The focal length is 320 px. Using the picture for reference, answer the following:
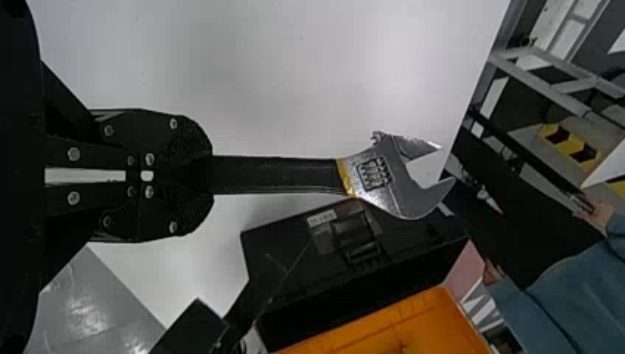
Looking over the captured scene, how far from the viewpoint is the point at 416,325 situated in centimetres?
61.0

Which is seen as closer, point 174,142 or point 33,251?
point 33,251

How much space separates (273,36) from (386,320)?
0.542 m

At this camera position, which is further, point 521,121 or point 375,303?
point 521,121

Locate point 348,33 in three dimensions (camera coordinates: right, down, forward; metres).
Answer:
(0.040, -0.158, 0.354)

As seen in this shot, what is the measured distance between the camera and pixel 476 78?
1.569 ft

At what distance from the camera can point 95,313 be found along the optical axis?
1.769m

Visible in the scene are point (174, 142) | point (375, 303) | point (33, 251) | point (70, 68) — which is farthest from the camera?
point (375, 303)

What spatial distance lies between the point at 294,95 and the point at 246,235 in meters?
0.250

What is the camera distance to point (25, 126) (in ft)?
0.270

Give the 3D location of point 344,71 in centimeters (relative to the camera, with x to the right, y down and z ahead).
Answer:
(3.8, -12.6, 38.6)

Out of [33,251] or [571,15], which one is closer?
[33,251]

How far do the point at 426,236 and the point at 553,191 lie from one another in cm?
228.8

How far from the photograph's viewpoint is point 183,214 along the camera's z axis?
0.165 meters

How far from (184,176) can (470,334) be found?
2.018 feet

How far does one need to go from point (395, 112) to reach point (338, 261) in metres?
0.234

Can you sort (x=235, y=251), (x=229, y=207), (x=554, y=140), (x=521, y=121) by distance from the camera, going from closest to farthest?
(x=229, y=207)
(x=235, y=251)
(x=521, y=121)
(x=554, y=140)

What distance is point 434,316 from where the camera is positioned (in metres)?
0.620

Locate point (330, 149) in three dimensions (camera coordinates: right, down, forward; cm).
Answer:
(2.7, -3.8, 47.0)

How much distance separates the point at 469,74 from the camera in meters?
0.466

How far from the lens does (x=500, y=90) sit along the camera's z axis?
1.725 meters

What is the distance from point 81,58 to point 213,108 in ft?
0.407

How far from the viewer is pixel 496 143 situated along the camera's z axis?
209.7 centimetres
